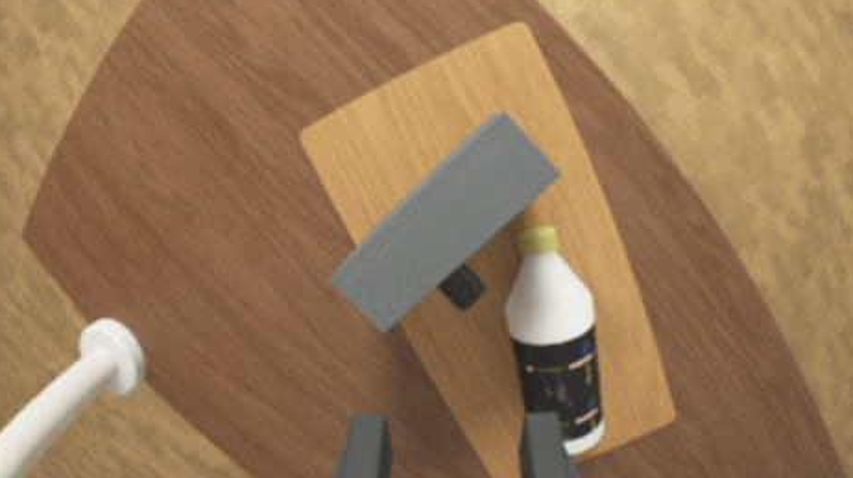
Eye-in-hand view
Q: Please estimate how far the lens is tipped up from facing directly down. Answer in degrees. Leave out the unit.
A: 15
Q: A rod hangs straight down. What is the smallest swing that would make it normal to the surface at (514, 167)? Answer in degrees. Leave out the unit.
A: 0
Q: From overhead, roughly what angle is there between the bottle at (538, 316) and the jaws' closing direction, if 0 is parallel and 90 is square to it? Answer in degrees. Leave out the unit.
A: 78
